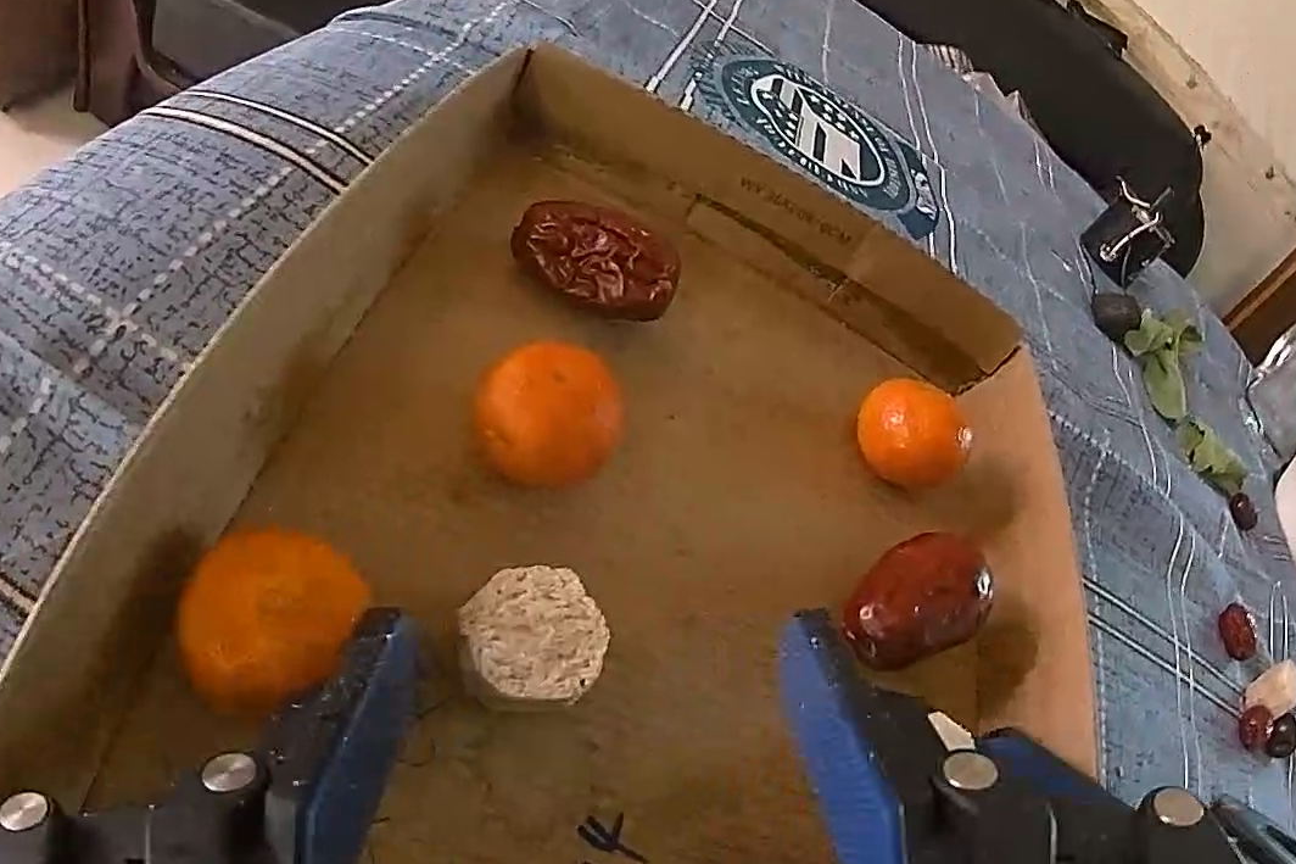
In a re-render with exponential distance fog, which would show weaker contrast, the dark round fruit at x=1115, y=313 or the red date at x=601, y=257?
the dark round fruit
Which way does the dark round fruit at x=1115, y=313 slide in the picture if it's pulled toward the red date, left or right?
left
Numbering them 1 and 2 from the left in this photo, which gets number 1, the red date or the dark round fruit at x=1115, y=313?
the red date
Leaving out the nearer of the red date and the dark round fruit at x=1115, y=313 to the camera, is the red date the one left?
no
